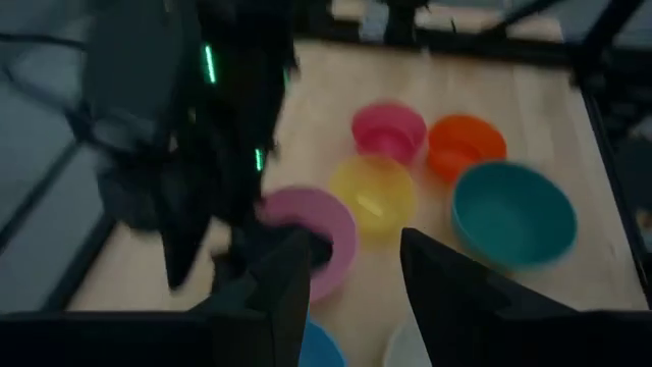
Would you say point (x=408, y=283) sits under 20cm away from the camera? Yes.
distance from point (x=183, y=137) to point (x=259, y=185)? Somewhere around 7.6cm.
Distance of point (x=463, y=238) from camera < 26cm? No.
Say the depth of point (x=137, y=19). Maybe 16.3cm.
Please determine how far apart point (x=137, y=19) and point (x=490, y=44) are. That's roughly 73.3cm.
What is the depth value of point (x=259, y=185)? Approximately 24.4cm.
